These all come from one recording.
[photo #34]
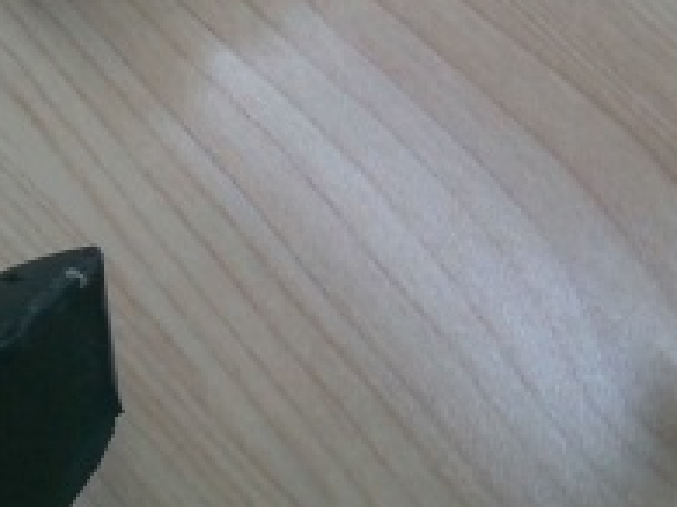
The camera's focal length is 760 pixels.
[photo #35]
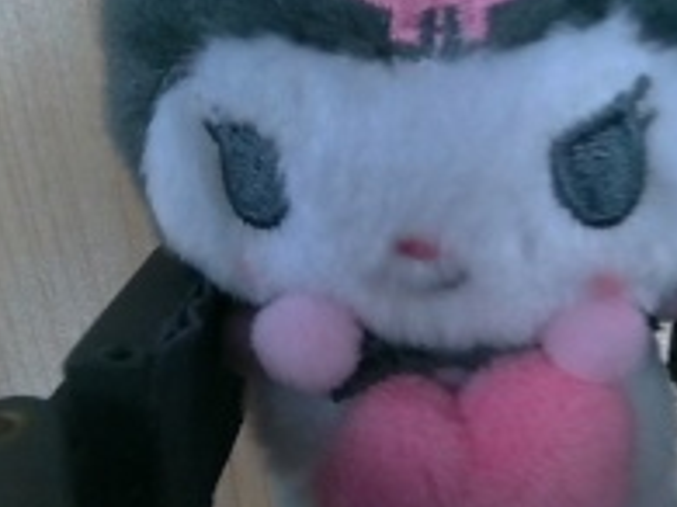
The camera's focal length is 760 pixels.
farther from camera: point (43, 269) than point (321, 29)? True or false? true
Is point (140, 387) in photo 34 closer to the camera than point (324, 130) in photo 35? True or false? false
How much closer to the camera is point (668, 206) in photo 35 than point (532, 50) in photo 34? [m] 0.073
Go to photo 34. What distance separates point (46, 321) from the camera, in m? 0.077
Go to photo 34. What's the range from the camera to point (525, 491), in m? 0.117
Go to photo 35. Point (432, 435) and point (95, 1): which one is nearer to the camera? point (432, 435)
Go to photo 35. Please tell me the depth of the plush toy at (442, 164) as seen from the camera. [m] 0.068
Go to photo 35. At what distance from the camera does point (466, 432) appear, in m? 0.073
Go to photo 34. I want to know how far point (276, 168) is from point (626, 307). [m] 0.066
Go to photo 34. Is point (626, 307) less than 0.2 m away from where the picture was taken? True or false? true
